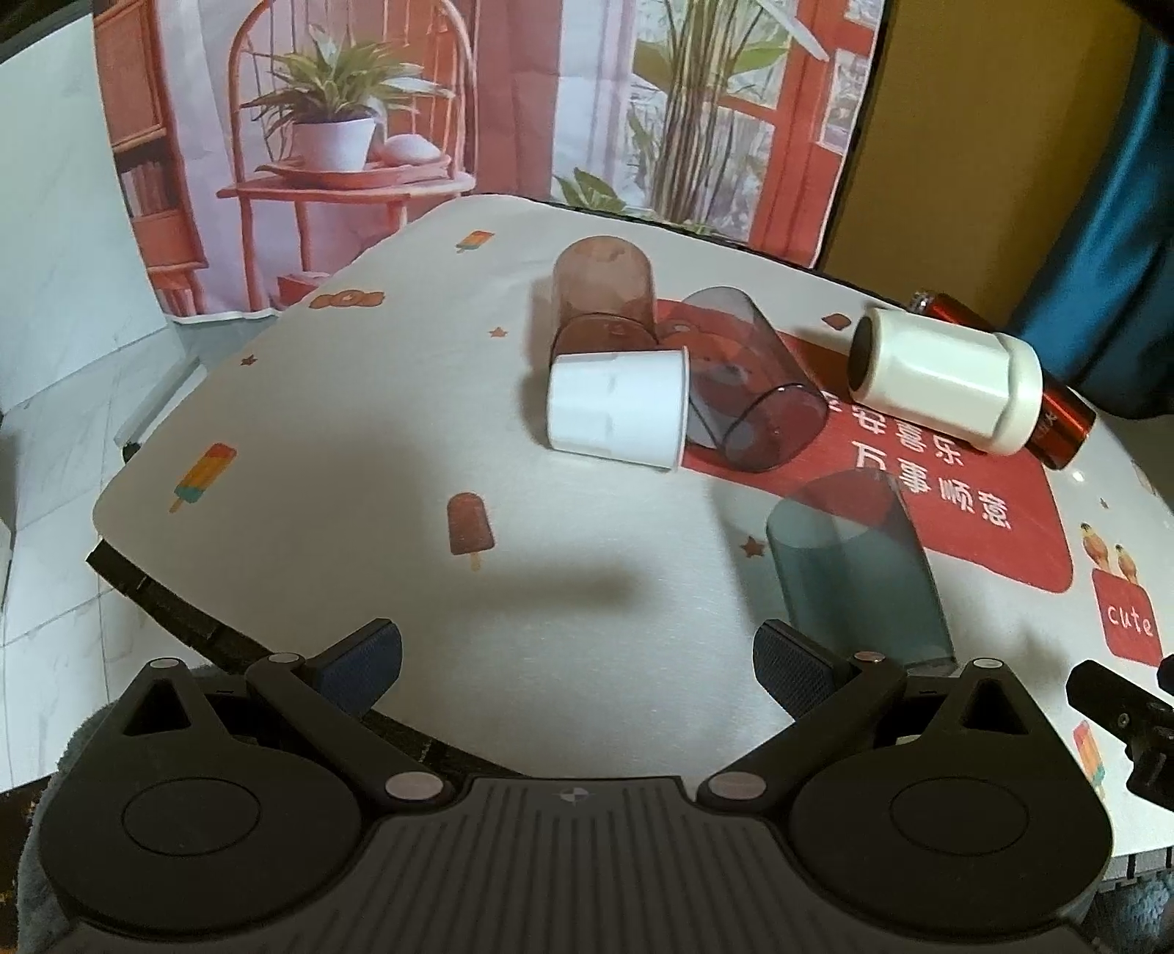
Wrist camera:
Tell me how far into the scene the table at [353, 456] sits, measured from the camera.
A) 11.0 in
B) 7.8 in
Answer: A
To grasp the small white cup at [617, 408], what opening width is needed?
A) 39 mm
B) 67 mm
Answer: B
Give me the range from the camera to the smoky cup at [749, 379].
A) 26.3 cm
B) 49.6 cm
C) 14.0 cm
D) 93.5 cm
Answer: A
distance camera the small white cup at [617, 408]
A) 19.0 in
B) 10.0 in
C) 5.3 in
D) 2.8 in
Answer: B
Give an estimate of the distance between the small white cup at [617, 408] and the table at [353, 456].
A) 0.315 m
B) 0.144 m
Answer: B
